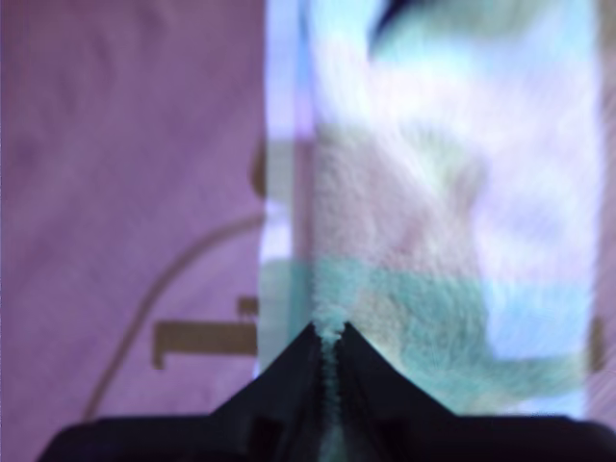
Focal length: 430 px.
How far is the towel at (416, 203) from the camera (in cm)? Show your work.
Real size ≈ 13.0 cm
Opposite edges: (269, 199), (597, 209)
Apparent size = √((597 − 269)² + (209 − 199)²) = 328 px
Distance from the camera = focal length × real size ÷ apparent size = 430 × 13.0 ÷ 328 = 17.0 cm
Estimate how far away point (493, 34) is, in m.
0.165
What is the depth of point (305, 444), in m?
0.093
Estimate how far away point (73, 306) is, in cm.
21.0
